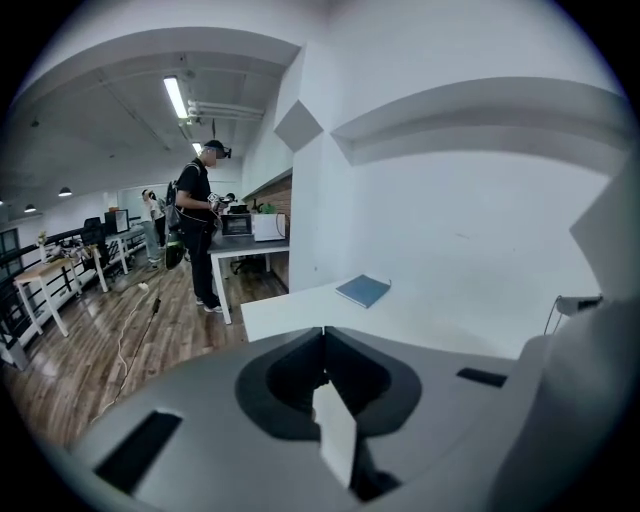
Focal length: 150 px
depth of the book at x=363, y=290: 57.8 centimetres.
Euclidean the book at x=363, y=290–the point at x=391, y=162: 56.8 centimetres.
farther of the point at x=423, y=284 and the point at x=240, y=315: The point at x=240, y=315.
